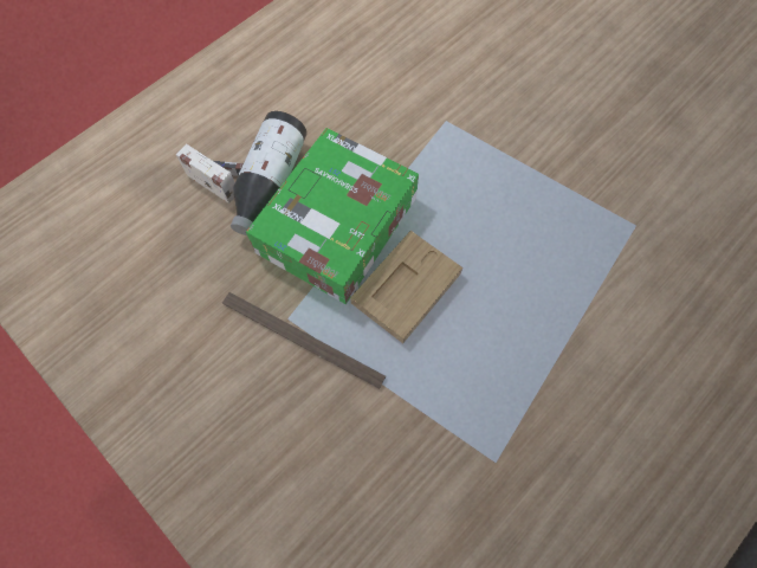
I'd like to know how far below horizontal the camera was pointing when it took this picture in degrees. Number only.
68
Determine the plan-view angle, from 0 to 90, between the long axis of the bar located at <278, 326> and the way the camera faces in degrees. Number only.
61
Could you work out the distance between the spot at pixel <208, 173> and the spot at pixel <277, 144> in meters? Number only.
0.10
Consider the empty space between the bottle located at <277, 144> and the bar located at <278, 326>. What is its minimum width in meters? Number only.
0.08
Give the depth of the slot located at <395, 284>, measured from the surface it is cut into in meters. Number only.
0.01
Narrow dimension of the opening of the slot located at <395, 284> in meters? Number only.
0.03
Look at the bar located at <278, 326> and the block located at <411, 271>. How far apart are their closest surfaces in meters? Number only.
0.05
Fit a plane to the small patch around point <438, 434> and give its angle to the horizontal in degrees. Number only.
0
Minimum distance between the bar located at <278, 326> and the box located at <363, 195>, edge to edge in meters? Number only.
0.06
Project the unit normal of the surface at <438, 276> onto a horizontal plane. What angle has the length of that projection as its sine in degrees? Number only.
0
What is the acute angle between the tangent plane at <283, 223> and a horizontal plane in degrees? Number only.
0
